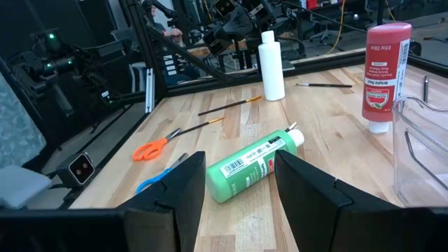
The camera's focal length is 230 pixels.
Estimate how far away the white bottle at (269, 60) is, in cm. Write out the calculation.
Real span ≈ 16.3 cm
Endpoints: (267, 31), (274, 100)
Span in pixels = √((274 − 267)² + (100 − 31)²) = 69 px
Distance from the camera = focal length × real span / span in pixels = 230 × 16.3 / 69 = 54.3 cm
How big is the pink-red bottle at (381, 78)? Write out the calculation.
Real span ≈ 16.7 cm
Endpoints: (374, 132), (390, 23)
Span in pixels = √((390 − 374)² + (132 − 23)²) = 110 px
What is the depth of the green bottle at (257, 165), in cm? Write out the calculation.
Real span ≈ 4.6 cm
Endpoints: (246, 147), (264, 176)
Span in pixels = √((264 − 246)² + (176 − 147)²) = 34 px
Distance from the camera = focal length × real span / span in pixels = 230 × 4.6 / 34 = 31.1 cm
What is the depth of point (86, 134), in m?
2.82
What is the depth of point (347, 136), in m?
0.38
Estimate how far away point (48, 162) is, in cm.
230.9
